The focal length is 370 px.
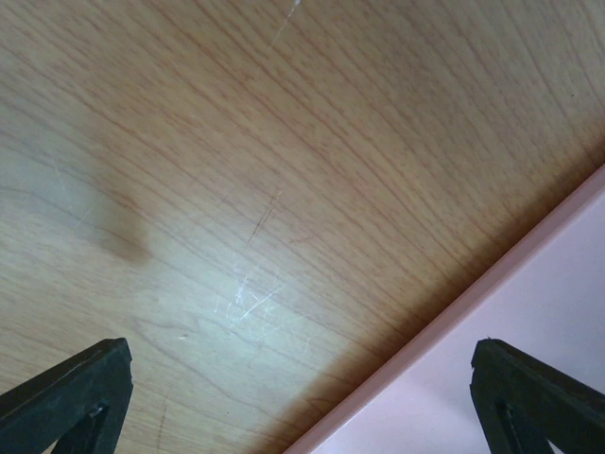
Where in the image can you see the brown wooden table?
(236,189)

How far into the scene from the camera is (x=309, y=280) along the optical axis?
133 millimetres

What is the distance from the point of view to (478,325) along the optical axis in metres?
0.16

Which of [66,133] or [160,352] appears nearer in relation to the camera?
[66,133]

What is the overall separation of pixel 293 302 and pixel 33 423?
86 millimetres

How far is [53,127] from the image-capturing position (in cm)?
9.3

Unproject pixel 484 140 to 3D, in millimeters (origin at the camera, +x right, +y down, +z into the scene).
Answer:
(62, -30, 123)

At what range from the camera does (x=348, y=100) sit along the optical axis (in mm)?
107

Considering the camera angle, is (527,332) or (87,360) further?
(527,332)

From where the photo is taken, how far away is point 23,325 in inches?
4.55

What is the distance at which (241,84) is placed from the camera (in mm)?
98

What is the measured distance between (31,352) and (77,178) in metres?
0.06

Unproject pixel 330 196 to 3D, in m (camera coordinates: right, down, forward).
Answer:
(0.010, -0.011, 0.119)

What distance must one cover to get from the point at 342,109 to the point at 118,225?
0.243ft

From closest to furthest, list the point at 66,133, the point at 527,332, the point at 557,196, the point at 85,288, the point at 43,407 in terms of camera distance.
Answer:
the point at 43,407 < the point at 66,133 < the point at 85,288 < the point at 557,196 < the point at 527,332

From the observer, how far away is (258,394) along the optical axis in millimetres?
153

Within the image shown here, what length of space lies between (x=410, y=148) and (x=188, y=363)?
11.0cm

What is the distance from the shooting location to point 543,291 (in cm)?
16.1
